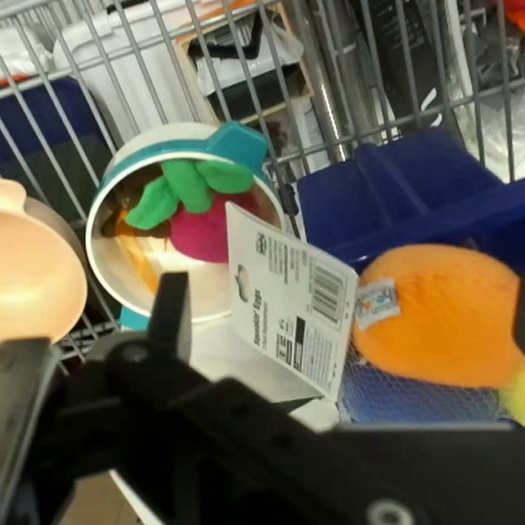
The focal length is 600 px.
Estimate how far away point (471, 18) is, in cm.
81.6
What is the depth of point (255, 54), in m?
0.73
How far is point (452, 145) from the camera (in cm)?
35.9
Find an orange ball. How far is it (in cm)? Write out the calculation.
Position in the image: (437, 317)
Edge pixels: (432, 382), (451, 246)
Span in the image = sqrt((451 - 432)^2 + (382 - 246)^2) = 137 px
Actual span: about 6.1 cm
Distance = focal length * actual span / span in the image = 600 * 6.1 / 137 = 26.7 cm
